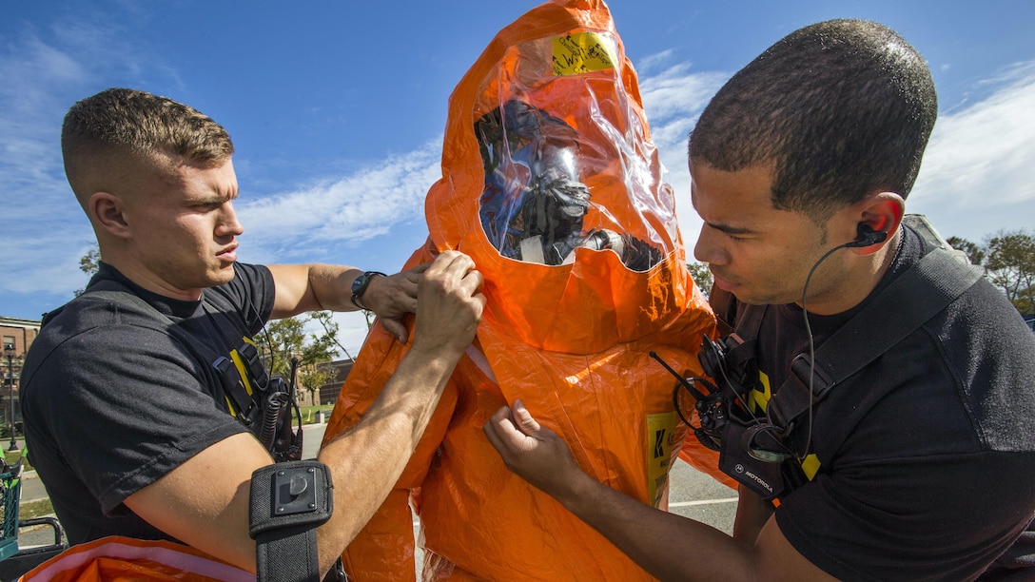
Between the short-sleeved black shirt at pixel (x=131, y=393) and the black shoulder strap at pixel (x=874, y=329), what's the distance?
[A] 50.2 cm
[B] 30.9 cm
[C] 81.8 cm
C
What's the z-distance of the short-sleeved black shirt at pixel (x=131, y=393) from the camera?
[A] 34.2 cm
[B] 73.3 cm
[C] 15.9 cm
B
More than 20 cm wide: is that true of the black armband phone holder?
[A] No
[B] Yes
A
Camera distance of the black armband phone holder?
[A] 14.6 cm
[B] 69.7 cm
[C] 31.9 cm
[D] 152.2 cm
B
